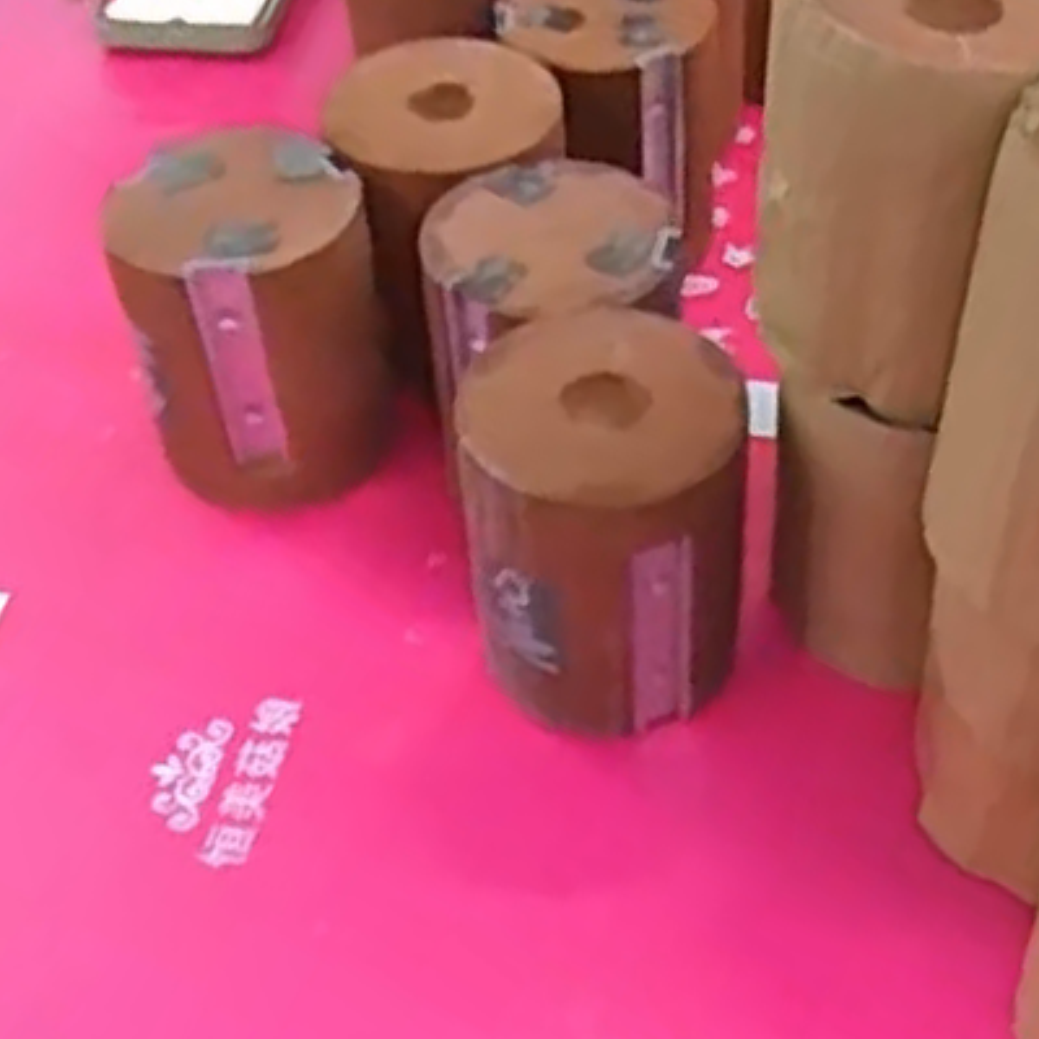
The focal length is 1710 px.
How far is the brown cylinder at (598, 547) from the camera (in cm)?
49.9
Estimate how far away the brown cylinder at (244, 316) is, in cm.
56.4
